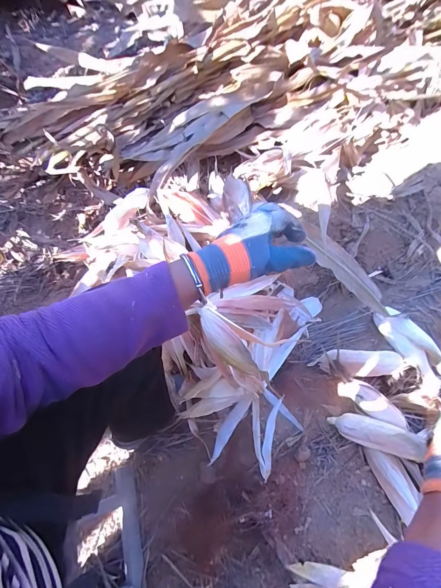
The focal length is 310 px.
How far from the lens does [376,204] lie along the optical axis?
91.8 centimetres

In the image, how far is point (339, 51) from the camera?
101.6 cm

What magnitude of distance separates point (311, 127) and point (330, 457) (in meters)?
1.01

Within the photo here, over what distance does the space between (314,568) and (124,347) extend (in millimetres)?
599

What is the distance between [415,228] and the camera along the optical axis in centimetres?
91.5

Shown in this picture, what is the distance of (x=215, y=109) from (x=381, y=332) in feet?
2.82

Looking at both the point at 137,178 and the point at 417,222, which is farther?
the point at 137,178

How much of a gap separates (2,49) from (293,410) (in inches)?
73.32

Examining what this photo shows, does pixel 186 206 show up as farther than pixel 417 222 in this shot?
No

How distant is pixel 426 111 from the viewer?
1.26 metres

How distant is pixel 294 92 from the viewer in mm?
1107

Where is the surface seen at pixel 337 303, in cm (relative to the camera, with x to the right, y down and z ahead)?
(33.3, 2.8, 87.4)

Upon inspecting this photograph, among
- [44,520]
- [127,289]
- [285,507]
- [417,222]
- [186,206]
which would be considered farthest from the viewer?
[417,222]

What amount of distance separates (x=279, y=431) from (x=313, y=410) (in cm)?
9.7

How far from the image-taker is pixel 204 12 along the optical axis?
1.13 metres

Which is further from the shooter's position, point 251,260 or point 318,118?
point 318,118

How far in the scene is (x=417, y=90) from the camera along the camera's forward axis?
122.0 cm

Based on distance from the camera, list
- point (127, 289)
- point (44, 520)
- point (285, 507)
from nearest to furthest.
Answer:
point (127, 289) → point (44, 520) → point (285, 507)

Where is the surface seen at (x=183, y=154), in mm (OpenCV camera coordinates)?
(-107, -397, 875)

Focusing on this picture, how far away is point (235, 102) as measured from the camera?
1.04 meters

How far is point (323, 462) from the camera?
0.71 metres

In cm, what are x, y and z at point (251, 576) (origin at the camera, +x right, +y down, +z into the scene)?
(6.0, 55.8, 60.7)

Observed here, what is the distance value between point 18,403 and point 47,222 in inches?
37.55
